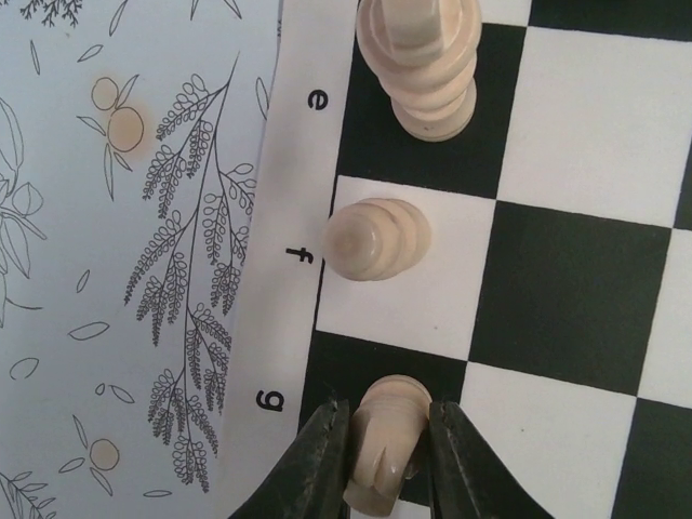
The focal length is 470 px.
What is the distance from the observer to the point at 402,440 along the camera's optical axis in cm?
8.1

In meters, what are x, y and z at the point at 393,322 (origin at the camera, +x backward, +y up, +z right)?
(-0.110, -0.015, 0.011)

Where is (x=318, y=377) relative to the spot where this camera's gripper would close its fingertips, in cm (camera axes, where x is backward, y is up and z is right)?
(-2.0, 0.5, -1.5)

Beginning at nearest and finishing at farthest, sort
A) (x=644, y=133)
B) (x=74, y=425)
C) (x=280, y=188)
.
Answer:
1. (x=644, y=133)
2. (x=280, y=188)
3. (x=74, y=425)

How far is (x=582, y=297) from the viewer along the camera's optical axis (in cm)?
9.9

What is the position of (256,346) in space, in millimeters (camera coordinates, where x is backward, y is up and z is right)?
(-118, -22, -22)

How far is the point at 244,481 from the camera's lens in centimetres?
12.1

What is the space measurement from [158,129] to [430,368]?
9.1 cm

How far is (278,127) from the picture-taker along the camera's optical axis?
0.371 ft

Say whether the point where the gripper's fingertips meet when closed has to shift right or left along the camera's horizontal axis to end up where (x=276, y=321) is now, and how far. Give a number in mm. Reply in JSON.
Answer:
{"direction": "left", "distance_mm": 26}

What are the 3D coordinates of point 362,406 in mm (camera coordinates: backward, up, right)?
(-96, -30, 4)

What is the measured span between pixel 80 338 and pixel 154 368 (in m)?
0.023

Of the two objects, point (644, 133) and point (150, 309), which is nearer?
point (644, 133)

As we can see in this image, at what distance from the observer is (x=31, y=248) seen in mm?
135

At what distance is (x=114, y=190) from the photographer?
127mm

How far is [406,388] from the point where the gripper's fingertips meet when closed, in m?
0.014

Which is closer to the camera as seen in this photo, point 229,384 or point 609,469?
point 609,469

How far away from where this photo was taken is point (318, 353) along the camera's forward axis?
11.4cm

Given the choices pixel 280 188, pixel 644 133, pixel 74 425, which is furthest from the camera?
pixel 74 425

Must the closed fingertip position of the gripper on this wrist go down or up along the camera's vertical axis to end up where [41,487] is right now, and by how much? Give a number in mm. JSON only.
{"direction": "down", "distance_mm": 31}

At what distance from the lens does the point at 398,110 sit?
0.098m

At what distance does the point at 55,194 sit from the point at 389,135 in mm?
93

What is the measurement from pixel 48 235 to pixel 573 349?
0.454 feet

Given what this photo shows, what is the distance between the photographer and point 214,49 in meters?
0.118

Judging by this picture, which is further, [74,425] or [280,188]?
[74,425]

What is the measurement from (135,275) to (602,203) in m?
0.116
